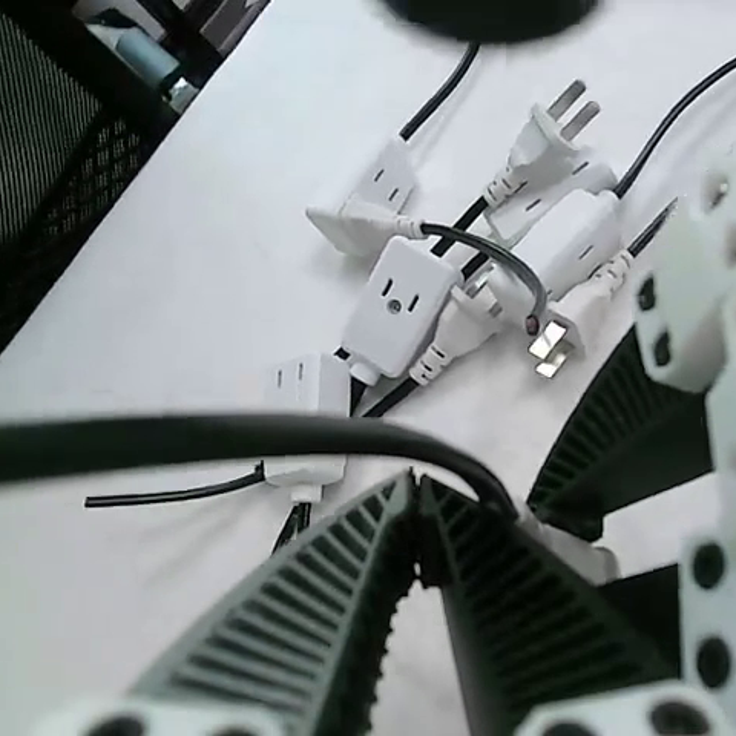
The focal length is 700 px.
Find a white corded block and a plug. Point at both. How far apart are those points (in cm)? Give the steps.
White corded block: pixel (411, 282), depth: about 24.2 cm
Plug: pixel (350, 218), depth: about 25.5 cm
Gap across the image: about 3.4 cm
Depth gap = 25.5 - 24.2 = 1.3 cm
Distance = sqrt(gap across the image^2 + depth gap^2) = sqrt(3.4^2 + 1.3^2) = 3.6 cm
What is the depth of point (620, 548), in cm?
20.0
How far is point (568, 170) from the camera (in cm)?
23.2
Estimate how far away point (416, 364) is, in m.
0.243
